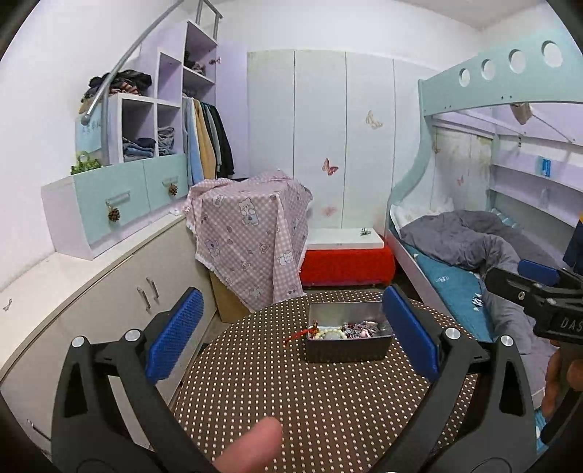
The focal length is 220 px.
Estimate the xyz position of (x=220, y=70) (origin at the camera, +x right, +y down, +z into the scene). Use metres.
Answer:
(-0.544, -1.179, 1.346)

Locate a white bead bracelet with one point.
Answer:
(326,331)

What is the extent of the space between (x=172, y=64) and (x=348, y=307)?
1.431 meters

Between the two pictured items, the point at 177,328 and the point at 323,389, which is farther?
the point at 323,389

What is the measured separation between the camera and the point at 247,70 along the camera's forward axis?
1418mm

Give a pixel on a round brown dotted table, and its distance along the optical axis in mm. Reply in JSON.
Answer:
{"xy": [310, 400], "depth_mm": 261}

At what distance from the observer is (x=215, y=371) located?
309mm

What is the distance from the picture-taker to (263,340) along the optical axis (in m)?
0.387

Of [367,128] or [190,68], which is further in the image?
[367,128]

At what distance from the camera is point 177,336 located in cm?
7.8

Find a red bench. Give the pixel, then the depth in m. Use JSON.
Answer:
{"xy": [346, 264], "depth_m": 1.525}

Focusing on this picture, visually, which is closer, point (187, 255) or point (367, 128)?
point (187, 255)

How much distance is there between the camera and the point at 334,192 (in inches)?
67.89

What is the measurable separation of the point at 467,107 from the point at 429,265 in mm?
955

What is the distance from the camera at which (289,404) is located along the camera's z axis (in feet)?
0.841

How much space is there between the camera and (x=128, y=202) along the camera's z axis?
2.305 feet

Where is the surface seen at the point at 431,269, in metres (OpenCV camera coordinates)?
(0.767, 0.246, 1.063)

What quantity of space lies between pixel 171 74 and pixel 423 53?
1.934 meters

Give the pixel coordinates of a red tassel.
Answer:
(300,333)

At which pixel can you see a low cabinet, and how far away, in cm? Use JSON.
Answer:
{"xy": [109, 291], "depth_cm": 50.1}

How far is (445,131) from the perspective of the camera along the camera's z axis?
1.451 metres

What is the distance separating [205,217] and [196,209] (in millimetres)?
65

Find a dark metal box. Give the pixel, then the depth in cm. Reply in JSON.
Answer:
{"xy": [348, 346], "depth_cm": 31.2}
